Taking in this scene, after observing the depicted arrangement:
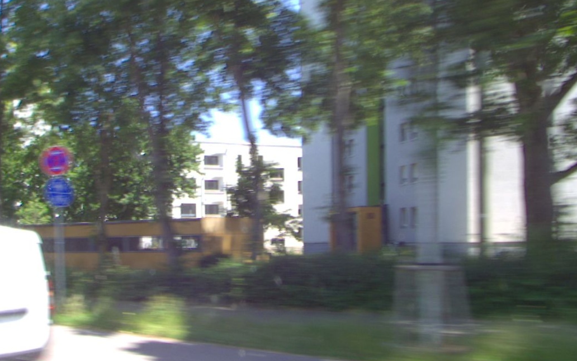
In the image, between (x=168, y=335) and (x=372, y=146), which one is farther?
(x=372, y=146)

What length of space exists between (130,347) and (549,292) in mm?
7340

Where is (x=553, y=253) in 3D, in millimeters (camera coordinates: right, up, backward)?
(4910, -1356, -11225)

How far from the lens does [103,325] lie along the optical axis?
9313 millimetres

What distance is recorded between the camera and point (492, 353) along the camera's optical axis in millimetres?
6757

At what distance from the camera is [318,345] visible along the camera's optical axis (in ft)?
24.4

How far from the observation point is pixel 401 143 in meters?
38.5

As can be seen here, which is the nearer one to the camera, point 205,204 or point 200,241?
point 200,241

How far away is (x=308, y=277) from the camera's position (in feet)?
38.8

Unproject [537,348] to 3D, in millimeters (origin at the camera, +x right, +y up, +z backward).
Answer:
(2775, -1846, -6588)

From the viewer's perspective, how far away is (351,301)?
11512 mm

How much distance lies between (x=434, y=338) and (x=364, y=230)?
99.1 ft

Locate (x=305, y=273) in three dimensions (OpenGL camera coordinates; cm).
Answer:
(35, -190, -1178)

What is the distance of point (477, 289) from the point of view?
35.1 ft

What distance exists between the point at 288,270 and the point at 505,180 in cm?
2339

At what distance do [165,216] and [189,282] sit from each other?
209 centimetres

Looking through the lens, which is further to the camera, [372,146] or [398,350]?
[372,146]

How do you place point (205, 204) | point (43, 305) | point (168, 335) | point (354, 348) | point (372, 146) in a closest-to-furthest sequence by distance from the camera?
point (43, 305) < point (354, 348) < point (168, 335) < point (372, 146) < point (205, 204)

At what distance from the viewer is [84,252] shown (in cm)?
1935

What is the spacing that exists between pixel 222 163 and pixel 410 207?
34472 millimetres

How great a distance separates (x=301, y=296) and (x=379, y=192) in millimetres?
30803

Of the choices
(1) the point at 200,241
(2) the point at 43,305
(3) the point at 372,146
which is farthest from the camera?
(3) the point at 372,146

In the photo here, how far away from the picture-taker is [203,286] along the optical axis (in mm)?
12813
